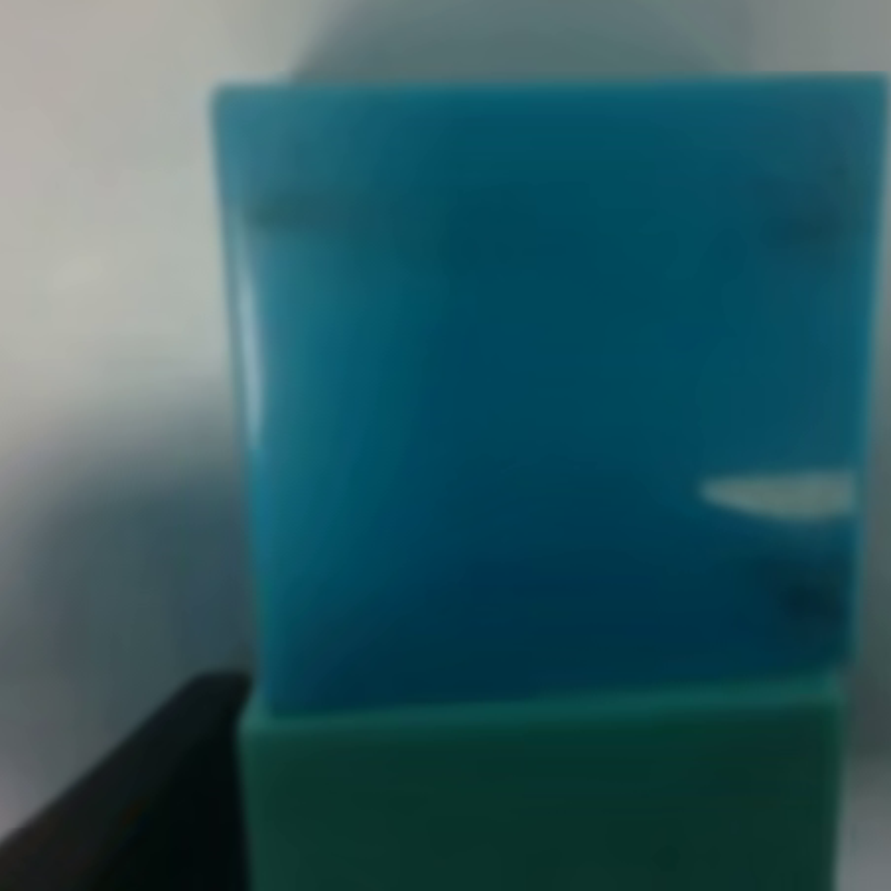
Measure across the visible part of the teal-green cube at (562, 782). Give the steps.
Actual size ≈ 4.3 cm
Edges: (245, 782), (838, 782)
Size in pixels = 838 - 245 = 593 px
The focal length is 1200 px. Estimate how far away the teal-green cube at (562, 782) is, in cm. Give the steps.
Depth = focal length × actual size / size in pixels = 1200 × 4.3 / 593 = 8.7 cm
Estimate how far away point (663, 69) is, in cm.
10.8
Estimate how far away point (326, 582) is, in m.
0.083
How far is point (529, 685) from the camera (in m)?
0.086
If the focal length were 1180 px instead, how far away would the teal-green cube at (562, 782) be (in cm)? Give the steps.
Depth = focal length × actual size / size in pixels = 1180 × 4.3 / 593 = 8.6 cm
